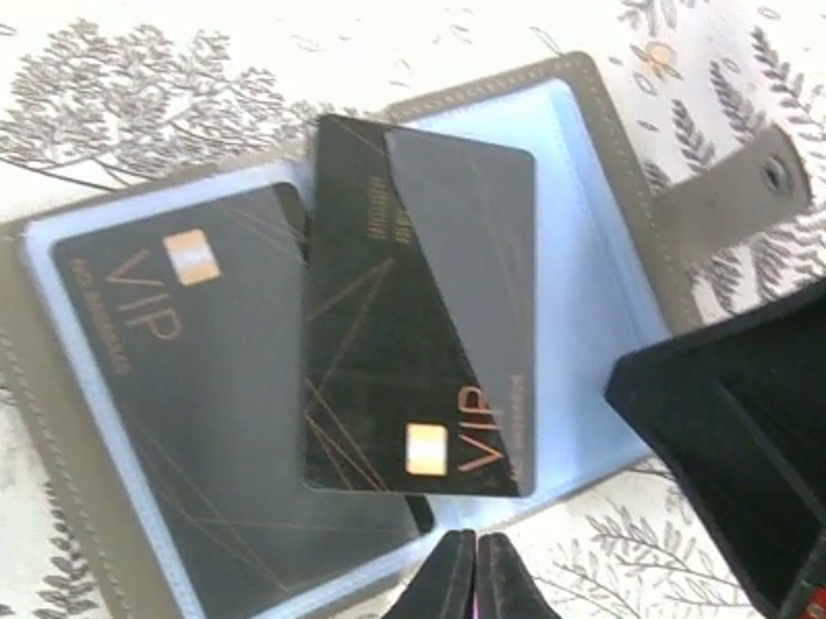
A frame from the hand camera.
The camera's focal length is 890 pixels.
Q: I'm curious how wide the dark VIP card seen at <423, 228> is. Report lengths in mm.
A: 53 mm
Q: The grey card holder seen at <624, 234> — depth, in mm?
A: 224 mm
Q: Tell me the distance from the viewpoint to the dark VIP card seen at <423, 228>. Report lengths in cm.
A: 20.3 cm
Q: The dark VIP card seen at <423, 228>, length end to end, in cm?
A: 8.3 cm
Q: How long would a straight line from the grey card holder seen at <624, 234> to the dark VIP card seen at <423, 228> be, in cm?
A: 5.3 cm
